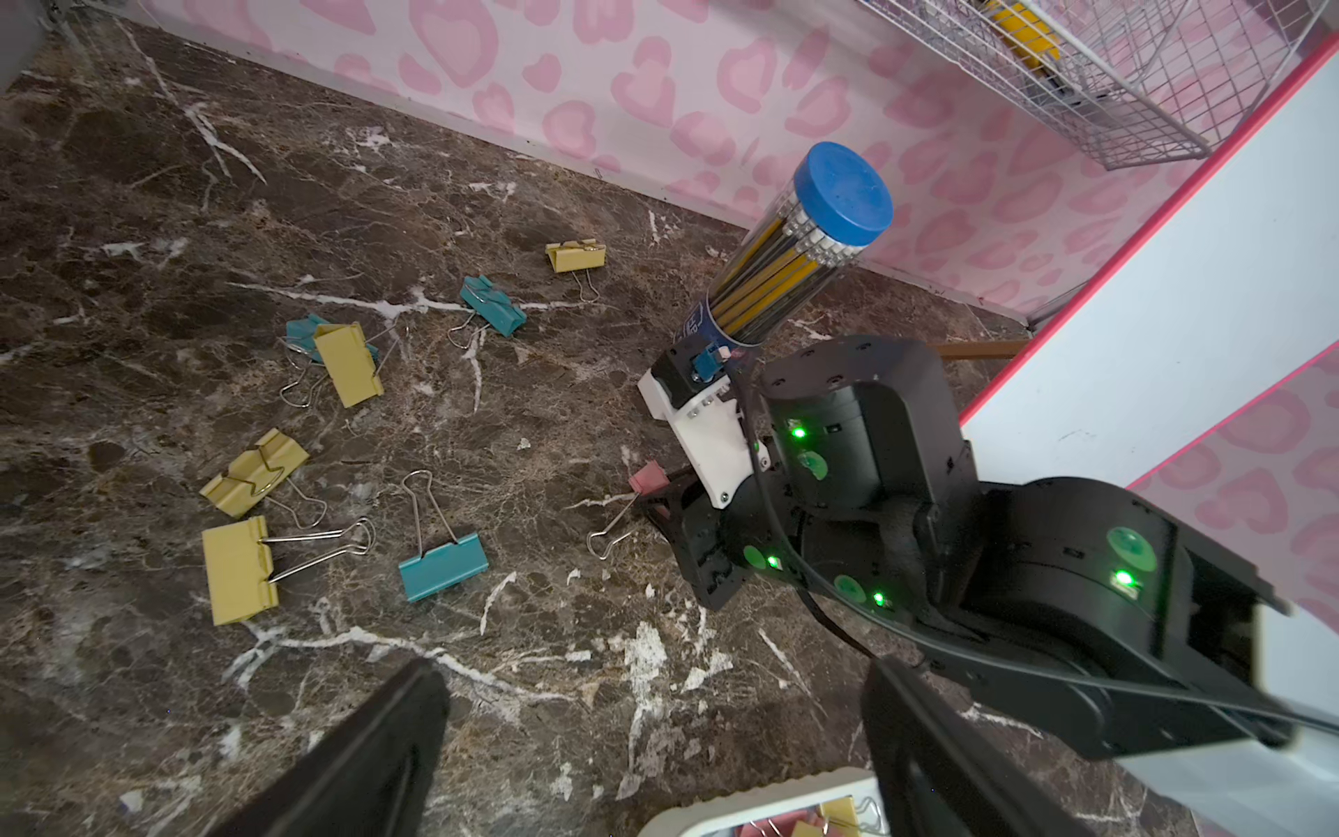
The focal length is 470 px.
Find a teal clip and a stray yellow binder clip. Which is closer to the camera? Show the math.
Teal clip: pixel (495, 306), depth ≈ 38.3 cm
Stray yellow binder clip: pixel (341, 344), depth ≈ 30.3 cm
Comparison: 30.3 < 38.3
Closer to the camera: stray yellow binder clip
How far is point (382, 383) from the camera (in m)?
0.345
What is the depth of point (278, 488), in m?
0.299
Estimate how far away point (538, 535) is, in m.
0.348
